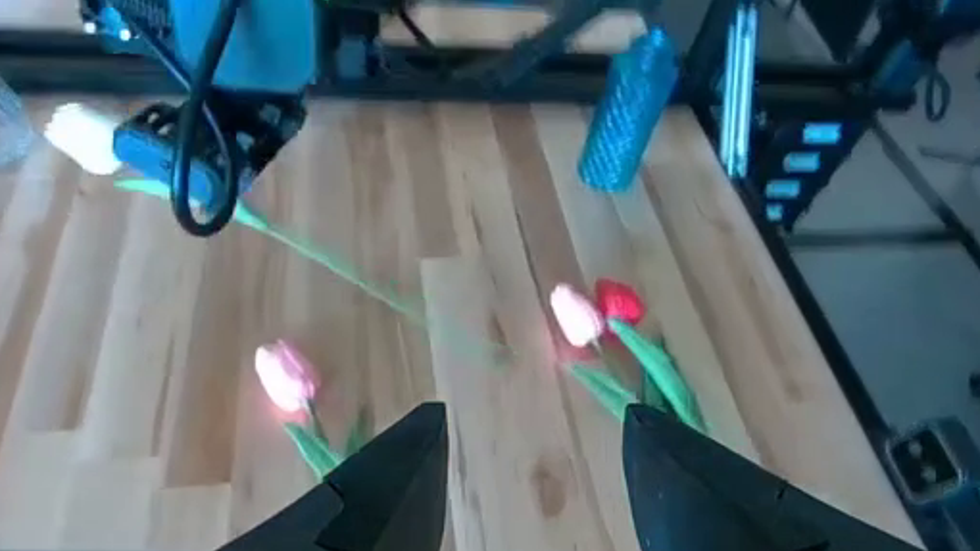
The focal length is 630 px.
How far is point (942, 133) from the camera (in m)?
2.27
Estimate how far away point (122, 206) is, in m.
0.48
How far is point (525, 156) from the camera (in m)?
0.59
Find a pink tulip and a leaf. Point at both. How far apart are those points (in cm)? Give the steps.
Pink tulip: pixel (583, 323), depth ≈ 45.4 cm
Leaf: pixel (650, 354), depth ≈ 44.8 cm
Difference across the image ≈ 5.2 cm
Depth difference = 45.4 - 44.8 = 0.6 cm
Distance = √(difference across the image² + depth difference²) = √(5.2² + 0.6²) = 5.2 cm
